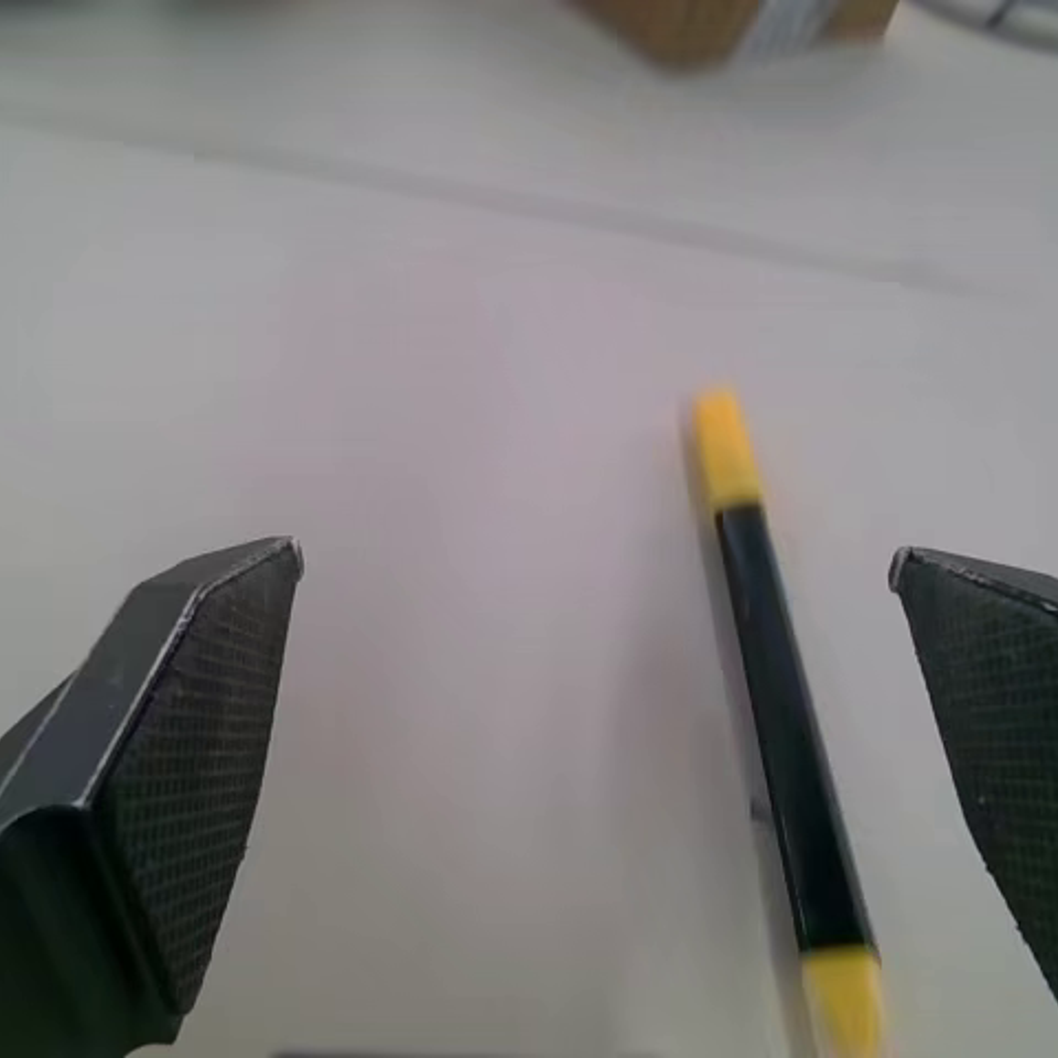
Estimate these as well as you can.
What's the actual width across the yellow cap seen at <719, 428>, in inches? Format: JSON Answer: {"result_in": 0.5}
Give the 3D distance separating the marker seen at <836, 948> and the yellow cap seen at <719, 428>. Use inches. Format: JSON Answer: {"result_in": 4.4}
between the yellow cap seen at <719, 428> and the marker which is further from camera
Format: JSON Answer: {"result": "yellow cap"}
